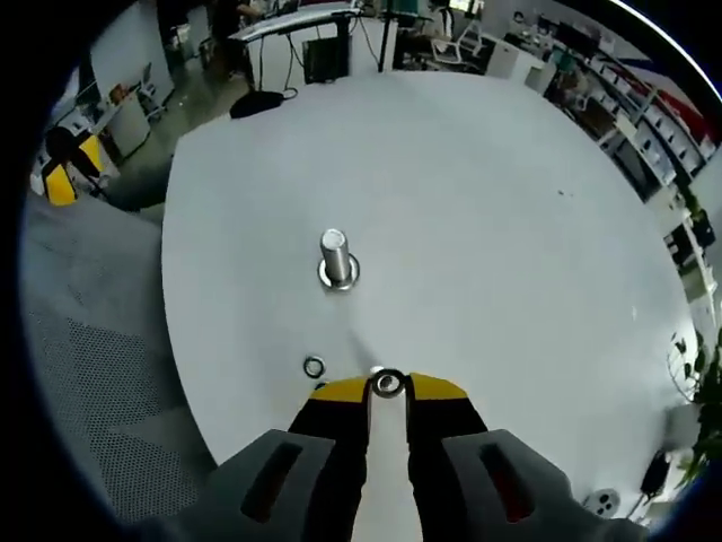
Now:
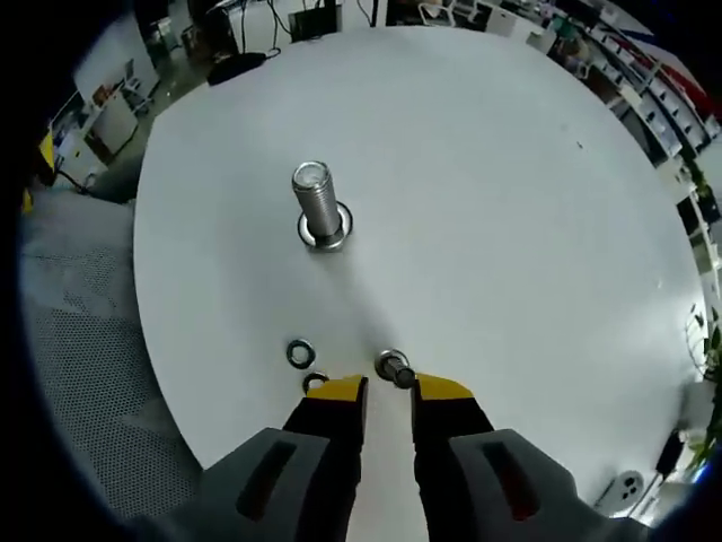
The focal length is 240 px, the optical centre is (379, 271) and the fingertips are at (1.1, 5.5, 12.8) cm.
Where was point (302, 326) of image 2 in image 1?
[317, 346]
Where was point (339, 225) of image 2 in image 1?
[349, 272]
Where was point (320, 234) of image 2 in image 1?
[336, 278]
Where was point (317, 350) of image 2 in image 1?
[327, 365]
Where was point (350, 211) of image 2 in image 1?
[358, 261]
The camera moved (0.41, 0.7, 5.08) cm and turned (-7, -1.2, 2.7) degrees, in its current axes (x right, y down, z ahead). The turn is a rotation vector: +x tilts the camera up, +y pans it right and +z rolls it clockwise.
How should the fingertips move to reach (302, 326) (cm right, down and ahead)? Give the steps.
In image 1: (317, 346)
Lens distortion: small
Corrected for the turn = (317, 346) rotated by (7, 1.2, -2.7) degrees = (327, 317)
Disparity in x = 327 - 302 = 25 px
Pixels from centre = 327 - 379 = -52 px
Depth = (focal length * move right - pixels from centre * move ahead) / disparity = (240 * 0.41 - (-52) * 5.08) / 25 = (98.4 - (-264.16)) / 25 = 362.56 / 25 = 14.5 cm
Right of the camera ≈ -4.9 cm
Down from the camera ≈ 3.6 cm
Offset = (right, down, depth) - fingertips = (-4.9, 3.6, 14.5) - (1.1, 5.5, 12.8) = (-6.0, -1.9, 1.7) cm
Would closing now pinch that exact spot? no
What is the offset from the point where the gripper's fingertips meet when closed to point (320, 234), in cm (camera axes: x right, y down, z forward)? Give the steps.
In image 1: (336, 278)
Lens distortion: small
Corrected for the turn = (336, 278) rotated by (7, 1.2, -2.7) degrees = (341, 251)
Disparity in x = 341 - 320 = 21 px
Pixels from centre = 341 - 379 = -38 px
Depth = (focal length * move right - pixels from centre * move ahead) / disparity = (240 * 0.41 - (-38) * 5.08) / 21 = (98.4 - (-193.04)) / 21 = 291.44 / 21 = 13.9 cm
Right of the camera = (x - centre x) * depth / focal length = (320 - 379) * 13.9 / 240 = -3.4 cm
Down from the camera = (y - centre y) * depth / focal length = (234 - 271) * 13.9 / 240 = -2.1 cm
Offset = (right, down, depth) - fingertips = (-3.4, -2.1, 13.9) - (1.1, 5.5, 12.8) = (-4.5, -7.6, 1.1) cm
Would closing now pinch that exact spot? no
